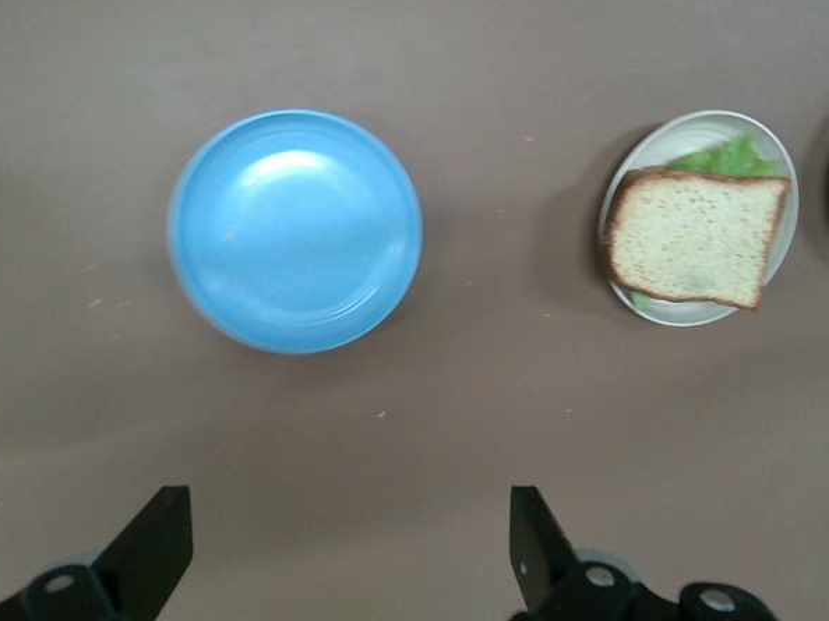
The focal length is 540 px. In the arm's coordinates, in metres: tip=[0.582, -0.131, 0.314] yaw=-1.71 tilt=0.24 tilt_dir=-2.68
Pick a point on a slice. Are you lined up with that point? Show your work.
Slice: pixel (691, 236)
Going straight down, the gripper lands at: (322, 261)
Offset right in the image ≈ 0.314 m
Offset up in the image ≈ 0.016 m
Image right, in the arm's axes = (cos(yaw), sin(yaw)) = (cos(-1.71), sin(-1.71)) = (-0.139, -0.990)
Image up, in the arm's axes = (-sin(yaw), cos(yaw)) = (0.990, -0.139)
Move = offset right × image right + offset up × image up = 0.314 × (-0.139, -0.990) + 0.016 × (0.990, -0.139) = (-0.028, -0.313) m
New position = tip + move = (0.582, -0.131) + (-0.028, -0.313) = (0.554, -0.444) m
Distance to move = √((-0.028)² + (-0.313)²) = 0.314 m
Lined up (within 0.02 m)? 0.314 ≥ 0.02, so no
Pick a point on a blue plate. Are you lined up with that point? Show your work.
Blue plate: pixel (296, 223)
Going straight down, the gripper lands at: (322, 261)
Offset right in the image ≈ -0.020 m
Offset up in the image ≈ 0.034 m
Image right, in the arm's axes = (cos(yaw), sin(yaw)) = (cos(-1.71), sin(-1.71)) = (-0.139, -0.990)
Image up, in the arm's axes = (-sin(yaw), cos(yaw)) = (0.990, -0.139)
Move = offset right × image right + offset up × image up = -0.020 × (-0.139, -0.990) + 0.034 × (0.990, -0.139) = (0.036, 0.015) m
New position = tip + move = (0.582, -0.131) + (0.036, 0.015) = (0.618, -0.116) m
Distance to move = √(0.036² + 0.015²) = 0.039 m
Lined up (within 0.02 m)? 0.039 ≥ 0.02, so no
